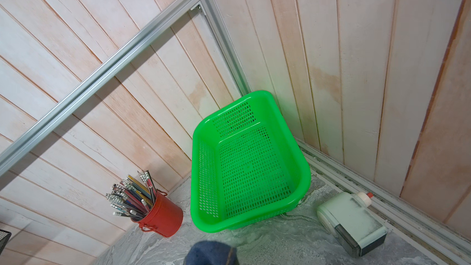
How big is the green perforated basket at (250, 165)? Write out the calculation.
Physical span ≈ 26.7 cm
Edges: (191, 192), (294, 139)
Span in pixels = √((294 − 191)² + (192 − 139)²) = 116 px
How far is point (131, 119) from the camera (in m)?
0.538
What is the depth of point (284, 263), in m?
0.364
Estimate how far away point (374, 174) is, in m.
0.393
